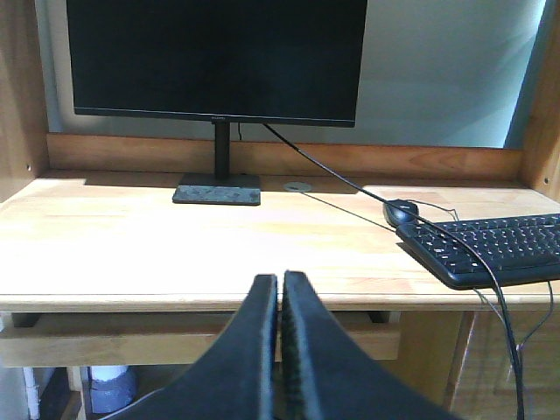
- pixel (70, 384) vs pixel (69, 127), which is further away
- Pixel (70, 384).
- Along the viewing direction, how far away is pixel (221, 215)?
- About 798 mm.
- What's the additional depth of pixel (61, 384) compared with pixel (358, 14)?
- About 322 mm.
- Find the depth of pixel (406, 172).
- About 1100 mm.
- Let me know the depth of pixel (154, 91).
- About 824 mm.
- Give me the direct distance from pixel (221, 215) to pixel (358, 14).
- About 452 mm.
